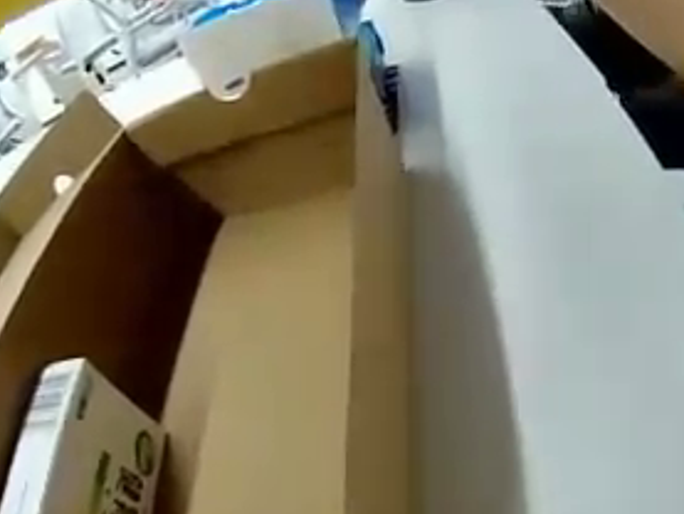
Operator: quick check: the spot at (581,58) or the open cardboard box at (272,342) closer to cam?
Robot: open cardboard box at (272,342)
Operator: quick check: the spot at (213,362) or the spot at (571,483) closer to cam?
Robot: spot at (571,483)
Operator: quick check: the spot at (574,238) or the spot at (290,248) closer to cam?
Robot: spot at (574,238)
